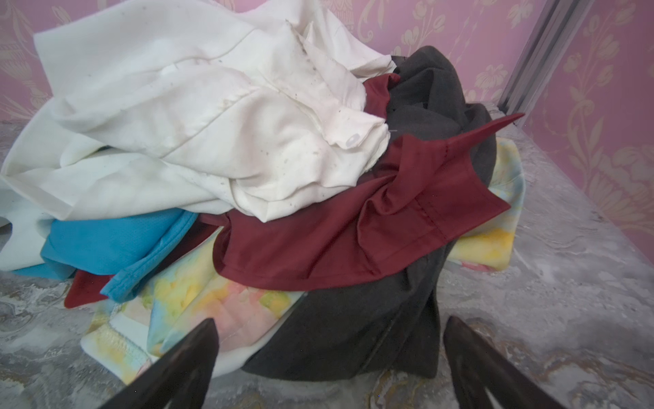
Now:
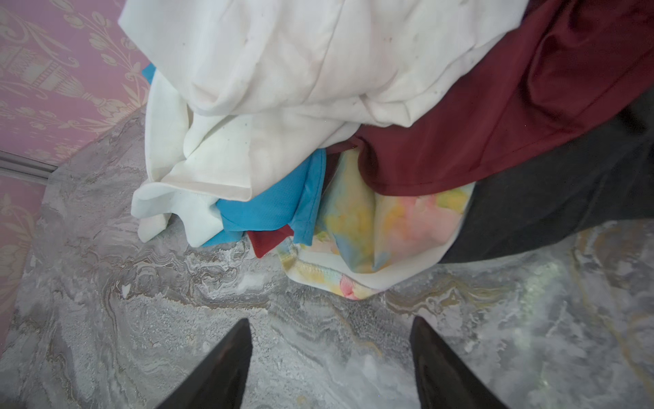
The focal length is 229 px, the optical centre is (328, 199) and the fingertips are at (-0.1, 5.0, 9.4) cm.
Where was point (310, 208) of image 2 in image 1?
[143, 262]
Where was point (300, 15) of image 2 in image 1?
[186, 102]
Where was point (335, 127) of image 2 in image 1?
[206, 197]
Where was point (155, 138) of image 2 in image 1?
[33, 135]
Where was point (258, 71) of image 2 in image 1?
[122, 115]
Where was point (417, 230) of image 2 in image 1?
[227, 320]
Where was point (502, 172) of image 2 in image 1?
[323, 291]
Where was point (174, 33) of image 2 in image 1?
[84, 65]
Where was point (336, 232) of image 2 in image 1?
[158, 299]
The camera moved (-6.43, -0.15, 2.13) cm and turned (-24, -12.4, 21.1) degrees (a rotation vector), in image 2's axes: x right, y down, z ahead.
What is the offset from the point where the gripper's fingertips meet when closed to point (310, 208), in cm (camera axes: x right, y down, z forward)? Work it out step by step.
Match in image 1: (143, 262)
Lens distortion: small
Corrected for the turn = (143, 262) rotated by (24, 12.4, -21.1) degrees = (234, 208)
Disparity in x = 234 − 310 = -76 px
Pixels from centre = 234 − 328 = -94 px
Depth = (focal length × move right − pixels from centre × move ahead) / disparity = (229 × (-6.43) − (-94) × 2.13) / (-76) = (-1472.47 − (-200.22)) / (-76) = -1272.25 / (-76) = 16.7 cm
Right of the camera = (x − centre x) × depth / focal length = (310 − 328) × 16.7 / 229 = -1.3 cm
Down from the camera = (y − centre y) × depth / focal length = (208 − 199) × 16.7 / 229 = 0.7 cm
From the fingertips = (right, down, depth) − fingertips = (-1.3, 0.7, 16.7) − (-0.1, 5.0, 9.4) = (-1.2, -4.3, 7.3) cm
Between the fingers? no
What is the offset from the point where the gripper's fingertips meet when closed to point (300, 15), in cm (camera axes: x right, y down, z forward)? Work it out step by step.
Match in image 1: (186, 102)
Lens distortion: small
Corrected for the turn = (186, 102) rotated by (24, 12.4, -21.1) degrees = (177, 47)
Disparity in x = 177 − 300 = -123 px
Pixels from centre = 177 − 328 = -151 px
Depth = (focal length × move right − pixels from centre × move ahead) / disparity = (229 × (-6.43) − (-151) × 2.13) / (-123) = (-1472.47 − (-321.63)) / (-123) = -1150.84 / (-123) = 9.4 cm
Right of the camera ≈ -1.1 cm
Down from the camera ≈ -7.0 cm
From the fingertips = (right, down, depth) − fingertips = (-1.1, -7.0, 9.4) − (-0.1, 5.0, 9.4) = (-1.0, -12.0, 0.0) cm
Between the fingers? no
